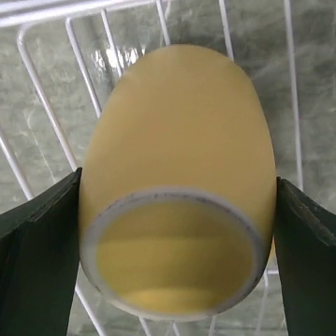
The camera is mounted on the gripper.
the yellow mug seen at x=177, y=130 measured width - 6.2 cm
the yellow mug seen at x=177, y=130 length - 11.3 cm
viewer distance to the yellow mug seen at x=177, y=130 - 11.2 cm
